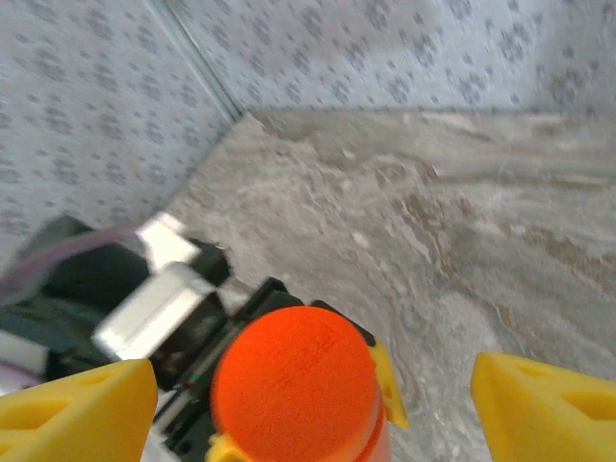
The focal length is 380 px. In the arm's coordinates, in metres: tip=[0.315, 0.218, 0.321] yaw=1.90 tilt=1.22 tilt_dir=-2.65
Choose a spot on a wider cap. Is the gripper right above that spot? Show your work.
Wider cap: at (294, 386)
Going straight down, the gripper lands at: (335, 393)
Gap right in the image ≈ -0.012 m
Gap up in the image ≈ 0.003 m
Image right, in the arm's axes = (cos(yaw), sin(yaw)) = (cos(1.90), sin(1.90)) = (-0.323, 0.946)
Image up, in the arm's axes = (-sin(yaw), cos(yaw)) = (-0.946, -0.323)
Move = gap right · image right + gap up · image up = -0.012 · (-0.323, 0.946) + 0.003 · (-0.946, -0.323) = (0.001, -0.012) m
Goal = tip + move = (0.315, 0.218) + (0.001, -0.012) = (0.316, 0.206) m
Length of the move = √(0.001² + (-0.012)²) = 0.012 m
Lined up (within 0.02 m)? 0.012 < 0.02, so yes
